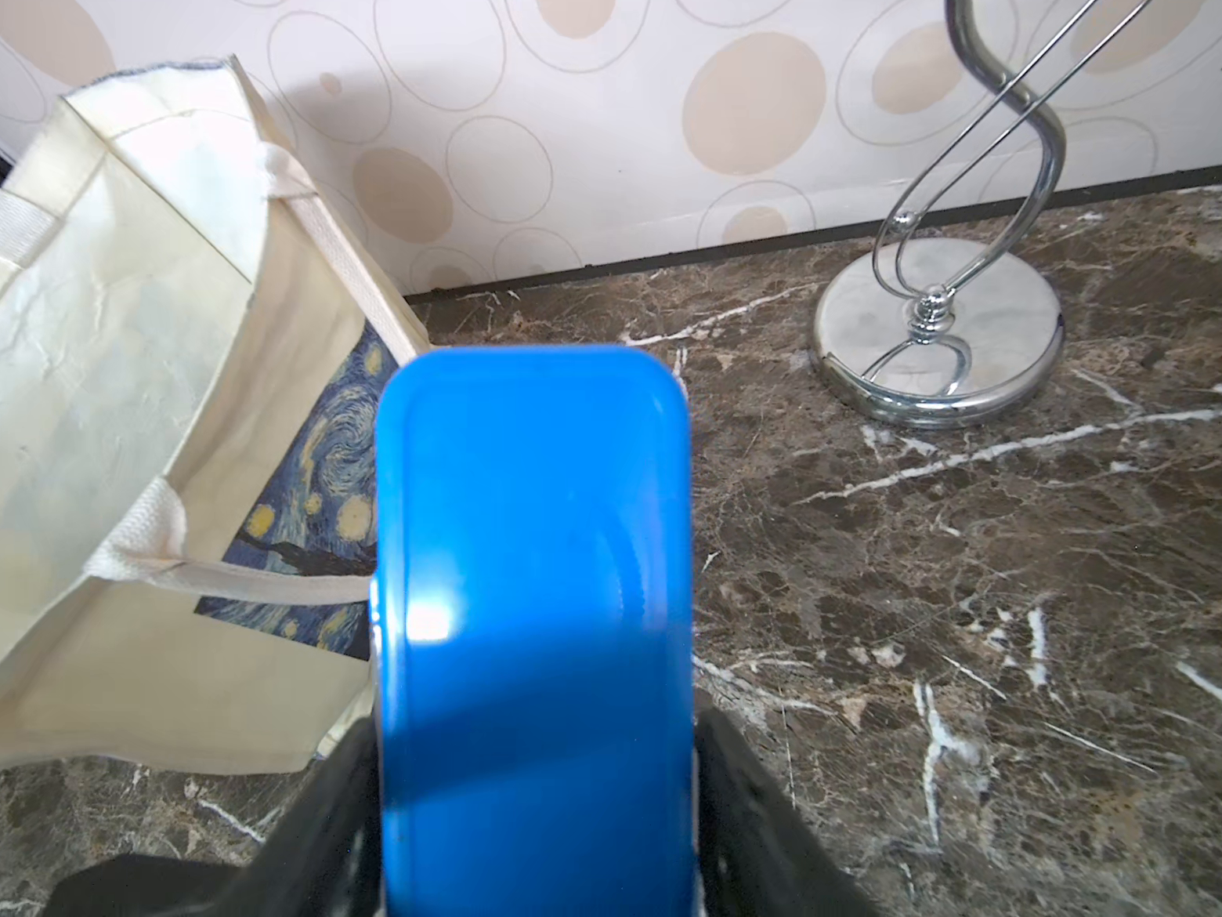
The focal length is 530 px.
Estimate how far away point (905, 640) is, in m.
0.304
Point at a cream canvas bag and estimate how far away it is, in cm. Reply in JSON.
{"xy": [152, 324], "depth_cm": 39.4}
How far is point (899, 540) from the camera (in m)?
0.327
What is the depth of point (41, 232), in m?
0.334
